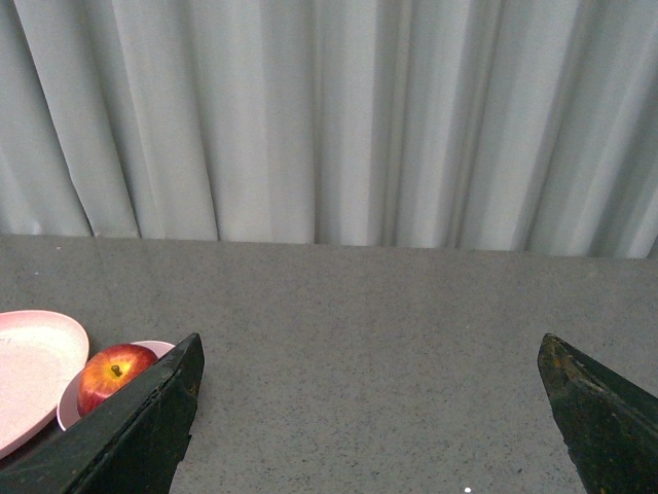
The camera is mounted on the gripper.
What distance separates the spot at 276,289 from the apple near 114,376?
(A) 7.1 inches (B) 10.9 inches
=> B
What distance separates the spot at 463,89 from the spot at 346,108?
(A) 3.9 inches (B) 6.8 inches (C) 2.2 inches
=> B
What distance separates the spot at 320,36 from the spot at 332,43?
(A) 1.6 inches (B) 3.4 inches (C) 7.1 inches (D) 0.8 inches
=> D
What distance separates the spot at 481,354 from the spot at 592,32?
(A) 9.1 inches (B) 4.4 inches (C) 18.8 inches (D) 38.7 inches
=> C
